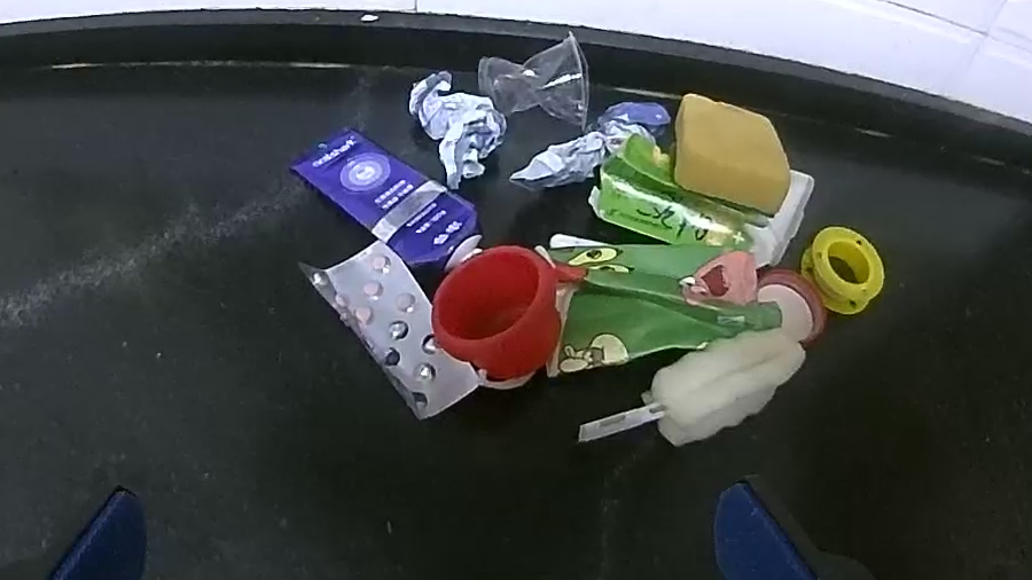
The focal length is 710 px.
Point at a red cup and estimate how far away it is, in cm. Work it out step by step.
Location: (500, 287)
Edges: (478, 369), (522, 248)
Apparent size = √((522 − 478)² + (369 − 248)²) = 129 px
True size ≈ 6.7 cm
Depth = focal length × true size / apparent size = 710 × 6.7 / 129 = 36.9 cm
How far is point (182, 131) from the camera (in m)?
0.484
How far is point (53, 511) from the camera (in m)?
0.338
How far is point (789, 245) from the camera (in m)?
0.431
